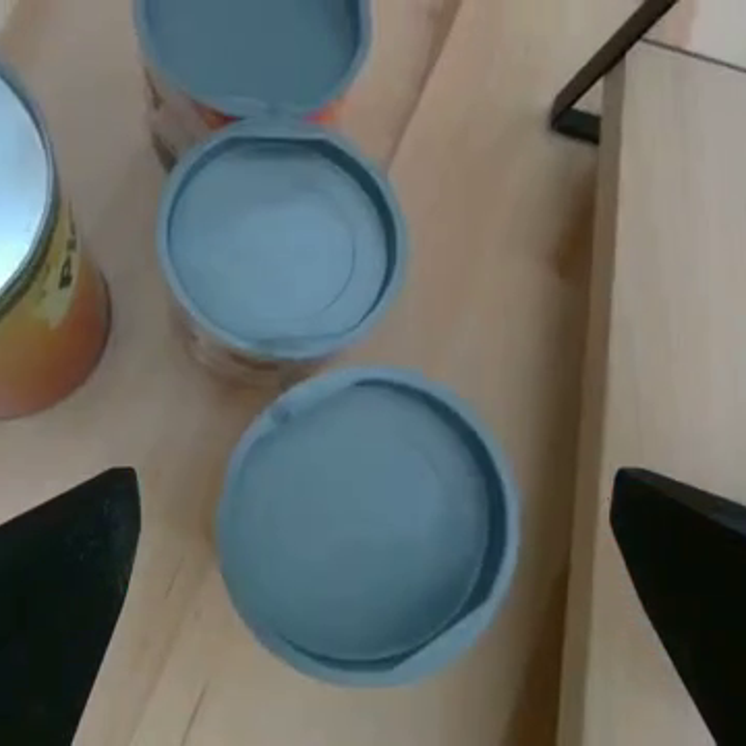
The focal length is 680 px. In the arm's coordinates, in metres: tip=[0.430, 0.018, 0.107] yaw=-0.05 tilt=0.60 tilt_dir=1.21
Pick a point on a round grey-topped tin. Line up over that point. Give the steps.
Round grey-topped tin: pixel (365, 514)
Spot straight below the gripper: (337, 498)
Error right in the picture: about 0.006 m
Error up in the picture: about -0.004 m
Picture right, in the arm's axes = (cos(yaw), sin(yaw)) = (cos(-0.05), sin(-0.05)) = (0.999, -0.050)
Picture up, in the arm's axes = (-sin(yaw), cos(yaw)) = (0.050, 0.999)
Move = error right * picture right + error up * picture up = 0.006 * (0.999, -0.050) + (-0.004) * (0.050, 0.999) = (0.006, -0.004) m
Target = tip + move = (0.430, 0.018) + (0.006, -0.004) = (0.436, 0.014) m
Length of the move = sqrt(0.006^2 + (-0.004)^2) = 0.007 m
Already lined up (within 0.02 m)? 0.007 < 0.02, so yes
